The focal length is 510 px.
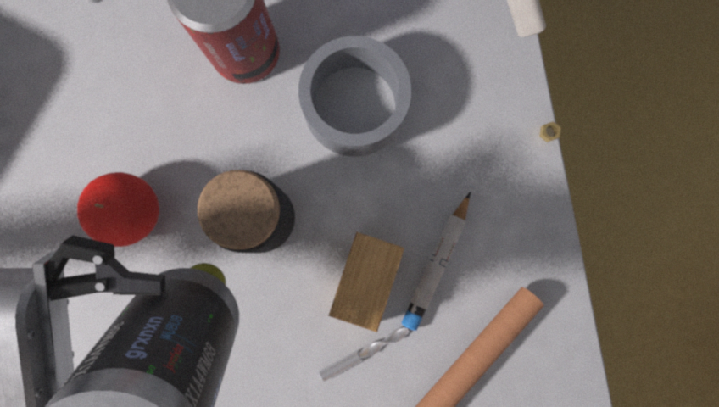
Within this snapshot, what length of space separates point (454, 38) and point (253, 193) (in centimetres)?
25.5

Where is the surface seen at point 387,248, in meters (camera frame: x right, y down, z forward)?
(0.022, 0.036, 0.417)

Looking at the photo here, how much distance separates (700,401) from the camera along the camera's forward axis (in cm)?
116.6

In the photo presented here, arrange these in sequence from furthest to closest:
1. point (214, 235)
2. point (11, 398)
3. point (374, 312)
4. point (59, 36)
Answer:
1. point (59, 36)
2. point (374, 312)
3. point (214, 235)
4. point (11, 398)

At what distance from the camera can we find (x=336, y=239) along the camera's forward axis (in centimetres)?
47.4

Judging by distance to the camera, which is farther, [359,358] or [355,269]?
[359,358]

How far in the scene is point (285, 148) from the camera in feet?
1.581

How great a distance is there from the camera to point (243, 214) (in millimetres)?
378

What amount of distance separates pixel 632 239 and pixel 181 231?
3.556 ft

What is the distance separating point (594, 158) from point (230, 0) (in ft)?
3.517

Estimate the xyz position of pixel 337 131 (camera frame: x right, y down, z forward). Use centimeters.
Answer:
(-1.9, -6.1, 43.5)

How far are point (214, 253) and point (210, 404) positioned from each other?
0.811 ft

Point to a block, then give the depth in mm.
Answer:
(366, 281), 414 mm

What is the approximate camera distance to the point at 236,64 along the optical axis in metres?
0.433

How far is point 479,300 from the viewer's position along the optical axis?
0.469 metres

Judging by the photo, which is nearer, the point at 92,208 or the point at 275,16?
the point at 92,208

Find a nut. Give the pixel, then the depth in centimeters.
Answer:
(554, 128), 48.1 centimeters

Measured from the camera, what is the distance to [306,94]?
43.8cm

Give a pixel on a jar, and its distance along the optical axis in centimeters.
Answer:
(245, 212), 37.8 centimeters

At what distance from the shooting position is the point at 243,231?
37.7 cm
